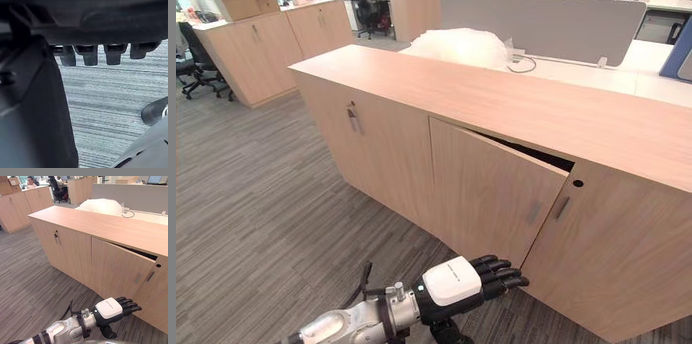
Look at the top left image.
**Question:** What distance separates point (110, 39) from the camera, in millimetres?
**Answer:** 74 mm

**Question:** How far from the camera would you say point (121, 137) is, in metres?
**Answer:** 0.574 m

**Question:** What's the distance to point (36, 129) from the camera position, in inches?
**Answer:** 2.4 in

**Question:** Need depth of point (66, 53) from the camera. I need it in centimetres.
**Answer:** 10.3 cm

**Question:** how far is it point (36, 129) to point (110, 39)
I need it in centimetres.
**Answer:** 4.2 cm

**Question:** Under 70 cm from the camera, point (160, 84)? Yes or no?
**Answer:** yes

